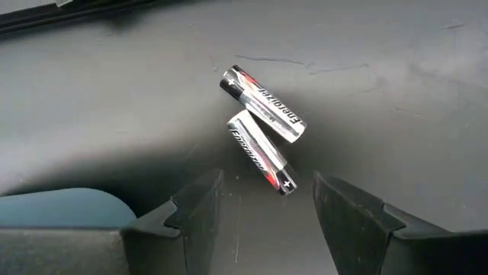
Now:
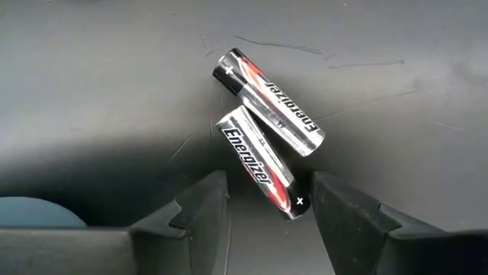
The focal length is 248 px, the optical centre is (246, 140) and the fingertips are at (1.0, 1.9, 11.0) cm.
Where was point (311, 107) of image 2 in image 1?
[297, 106]
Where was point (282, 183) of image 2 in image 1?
[277, 167]
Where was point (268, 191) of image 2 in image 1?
[265, 174]
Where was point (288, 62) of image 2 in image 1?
[277, 74]
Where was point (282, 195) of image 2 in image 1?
[276, 177]
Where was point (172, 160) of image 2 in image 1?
[191, 154]
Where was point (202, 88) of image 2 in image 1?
[212, 97]
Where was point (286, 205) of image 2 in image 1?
[279, 182]
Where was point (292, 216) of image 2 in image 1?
[286, 191]
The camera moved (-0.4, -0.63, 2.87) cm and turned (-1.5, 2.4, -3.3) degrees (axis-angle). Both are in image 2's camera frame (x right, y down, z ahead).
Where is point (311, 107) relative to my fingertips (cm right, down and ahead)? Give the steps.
Match in image 1: (297, 106)
Lens distortion: small
Corrected for the turn = (297, 106) rotated by (1.5, -2.4, 3.3) degrees = (288, 102)
Disparity in x = 288 - 311 = -23 px
Pixels from centre = 288 - 246 = 42 px
Depth = (focal length * move right - pixels from centre * move ahead) / disparity = (248 * (-0.4) - 42 * 2.87) / (-23) = (-99.2 - 120.54) / (-23) = -219.74 / (-23) = 9.6 cm
Right of the camera = (x - centre x) * depth / focal length = (311 - 246) * 9.6 / 248 = 2.5 cm
Down from the camera = (y - centre y) * depth / focal length = (107 - 140) * 9.6 / 248 = -1.3 cm
From the fingertips = (right, down, depth) - fingertips = (2.5, -1.3, 9.6) - (1.0, 1.9, 11.0) = (1.5, -3.2, -1.4) cm
Between the fingers? no
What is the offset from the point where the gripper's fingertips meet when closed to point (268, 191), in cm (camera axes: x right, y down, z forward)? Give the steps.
Match in image 1: (265, 174)
Lens distortion: small
Corrected for the turn = (265, 174) rotated by (1.5, -2.4, 3.3) degrees = (253, 168)
Disparity in y = 168 - 191 = -23 px
Pixels from centre = 168 - 140 = 28 px
Depth = (focal length * move down - pixels from centre * move ahead) / disparity = (248 * (-0.63) - 28 * 2.87) / (-23) = (-156.24 - 80.36) / (-23) = -236.6 / (-23) = 10.3 cm
Right of the camera = (x - centre x) * depth / focal length = (268 - 246) * 10.3 / 248 = 0.9 cm
Down from the camera = (y - centre y) * depth / focal length = (191 - 140) * 10.3 / 248 = 2.1 cm
From the fingertips = (right, down, depth) - fingertips = (0.9, 2.1, 10.3) - (1.0, 1.9, 11.0) = (-0.1, 0.2, -0.7) cm
Between the fingers? yes
